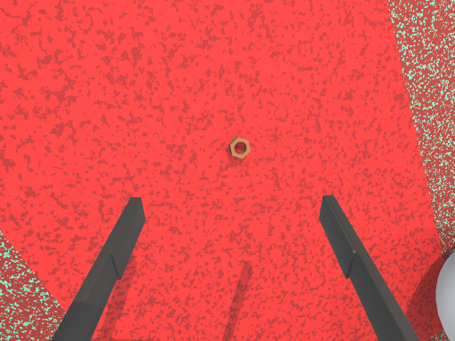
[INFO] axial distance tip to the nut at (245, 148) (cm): 7.2
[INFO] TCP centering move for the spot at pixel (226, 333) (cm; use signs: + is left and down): [+0.3, +15.0]
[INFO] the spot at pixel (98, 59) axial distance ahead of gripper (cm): 7.2
